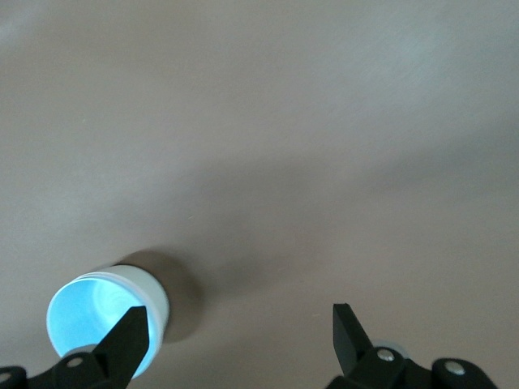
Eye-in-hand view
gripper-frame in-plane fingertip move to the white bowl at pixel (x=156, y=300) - Left: 9.7 centimetres, then down: 6.7 centimetres
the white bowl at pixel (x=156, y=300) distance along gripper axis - 15.4 centimetres
